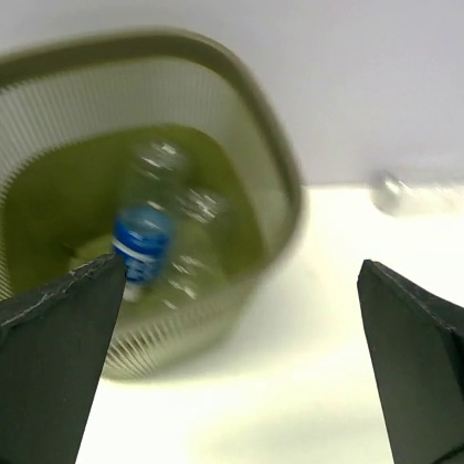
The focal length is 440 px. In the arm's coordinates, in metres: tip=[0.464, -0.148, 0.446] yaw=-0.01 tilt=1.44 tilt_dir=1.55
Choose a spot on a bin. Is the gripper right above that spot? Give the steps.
Bin: pixel (25, 135)
Going straight down, the gripper lands at: (199, 418)
Error right in the image ≈ -0.182 m
Error up in the image ≈ 0.202 m
Image right, in the arm's axes = (cos(yaw), sin(yaw)) = (cos(-0.01), sin(-0.01)) = (1.000, -0.010)
Image up, in the arm's axes = (-sin(yaw), cos(yaw)) = (0.010, 1.000)
Move = error right × image right + error up × image up = -0.182 × (1.000, -0.010) + 0.202 × (0.010, 1.000) = (-0.180, 0.204) m
New position = tip + move = (0.464, -0.148) + (-0.180, 0.204) = (0.284, 0.056) m
Length of the move = √((-0.180)² + 0.204²) = 0.272 m
Lined up (within 0.02 m)? 0.272 ≥ 0.02, so no
